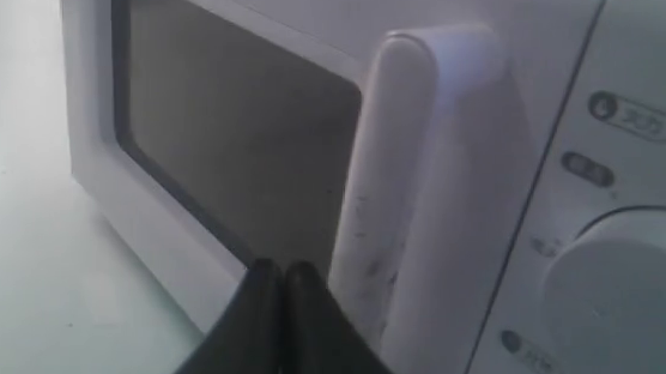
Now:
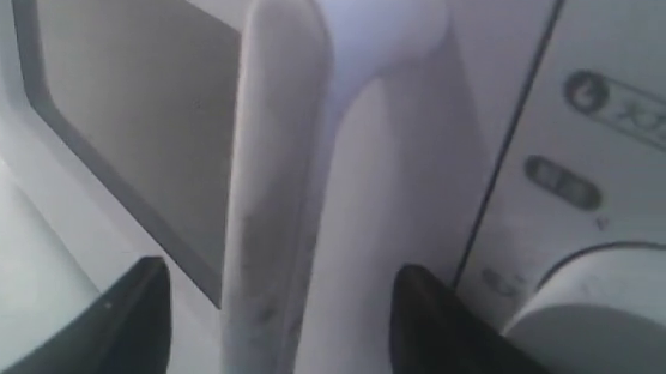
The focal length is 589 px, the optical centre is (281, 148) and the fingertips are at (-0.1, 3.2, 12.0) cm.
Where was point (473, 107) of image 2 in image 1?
[524, 120]
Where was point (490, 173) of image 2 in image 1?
[537, 165]
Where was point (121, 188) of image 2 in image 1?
[201, 213]
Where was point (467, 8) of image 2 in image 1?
[519, 52]
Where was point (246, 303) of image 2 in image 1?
[356, 263]
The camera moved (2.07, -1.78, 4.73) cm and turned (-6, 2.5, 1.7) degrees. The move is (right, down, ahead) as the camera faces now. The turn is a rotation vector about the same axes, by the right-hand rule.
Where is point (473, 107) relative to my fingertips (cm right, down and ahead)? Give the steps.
In image 1: (524, 120)
Lens distortion: small
Without the rotation = (524, 120) rotated by (6, -2.5, -1.7) degrees = (495, 52)
Shift in y = 52 - 107 = -55 px
Pixels from centre = 52 - 148 = -96 px
Depth = (focal length · move down - pixels from centre · move ahead) / shift = (589 · (-1.78) - (-96) · 4.73) / (-55) = (-1048.42 - (-454.08)) / (-55) = -594.34 / (-55) = 10.8 cm
Right of the camera = (x - centre x) · depth / focal length = (473 - 281) · 10.8 / 589 = 3.5 cm
Down from the camera = (y - centre y) · depth / focal length = (107 - 148) · 10.8 / 589 = -0.8 cm
From the fingertips = (right, down, depth) - fingertips = (3.5, -0.8, 10.8) - (-0.1, 3.2, 12.0) = (3.6, -4.0, -1.2) cm
Between the fingers? no
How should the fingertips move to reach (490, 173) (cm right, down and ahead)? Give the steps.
In image 1: (537, 165)
Lens distortion: small
Without the rotation = (537, 165) rotated by (6, -2.5, -1.7) degrees = (507, 96)
Shift in y = 96 - 173 = -77 px
Pixels from centre = 96 - 148 = -52 px
Depth = (focal length · move down - pixels from centre · move ahead) / shift = (589 · (-1.78) - (-52) · 4.73) / (-77) = (-1048.42 - (-245.96)) / (-77) = -802.46 / (-77) = 10.4 cm
Right of the camera = (x - centre x) · depth / focal length = (490 - 281) · 10.4 / 589 = 3.7 cm
Down from the camera = (y - centre y) · depth / focal length = (173 - 148) · 10.4 / 589 = 0.4 cm
From the fingertips = (right, down, depth) - fingertips = (3.7, 0.4, 10.4) - (-0.1, 3.2, 12.0) = (3.8, -2.8, -1.6) cm
Between the fingers? no
